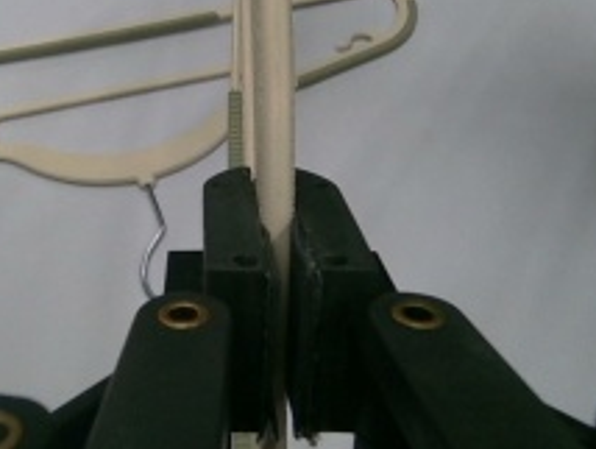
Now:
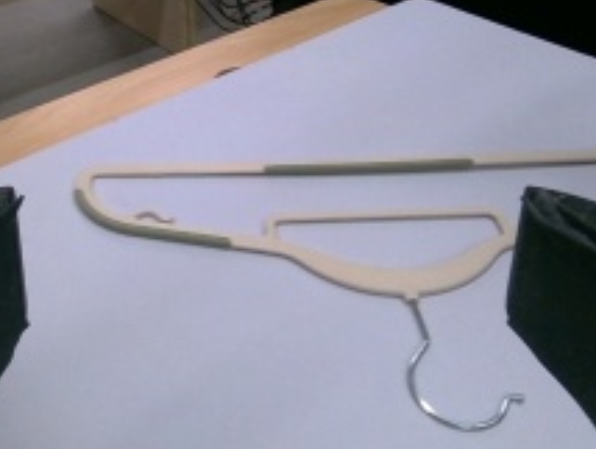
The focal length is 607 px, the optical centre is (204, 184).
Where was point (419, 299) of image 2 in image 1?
[155, 182]
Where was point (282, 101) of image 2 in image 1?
out of view
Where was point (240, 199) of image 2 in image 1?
out of view
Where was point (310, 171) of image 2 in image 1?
[36, 52]
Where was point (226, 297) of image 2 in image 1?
out of view
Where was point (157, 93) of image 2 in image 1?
out of view
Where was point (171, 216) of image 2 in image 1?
out of view
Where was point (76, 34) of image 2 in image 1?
out of view
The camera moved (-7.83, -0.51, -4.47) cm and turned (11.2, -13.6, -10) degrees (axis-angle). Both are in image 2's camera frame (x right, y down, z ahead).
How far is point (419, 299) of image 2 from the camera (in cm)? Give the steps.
Match in image 1: (155, 182)
Lens distortion: small
With the camera's turn undone = (155, 182) rotated by (-11.2, 13.6, 10) degrees = (291, 307)
Parallax in x = 291 - 419 = -128 px
Pixels from centre = 291 - 204 = 87 px
Depth = (focal length · move right - pixels from centre · move ahead) / parallax = (607 · (-7.83) - 87 · (-4.47)) / (-128) = (-4752.81 - (-388.89)) / (-128) = -4363.92 / (-128) = 34.1 cm
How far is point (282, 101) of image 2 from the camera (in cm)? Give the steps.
Match in image 1: out of view, so can't triangulate
Depth by eye ≈ 50.8 cm
